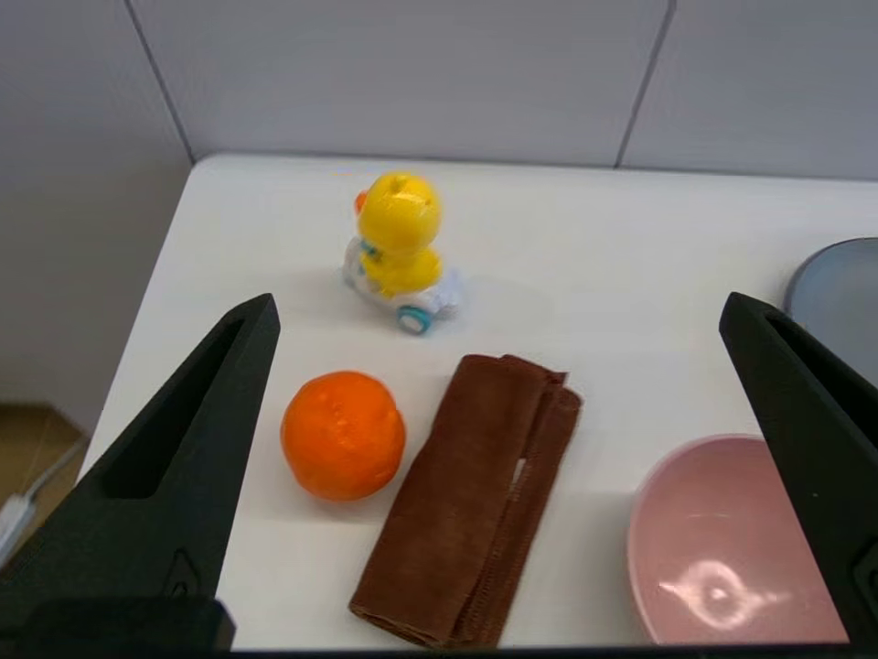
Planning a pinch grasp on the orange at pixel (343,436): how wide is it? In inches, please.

2.7 inches

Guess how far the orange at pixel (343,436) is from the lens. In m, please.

0.328 meters

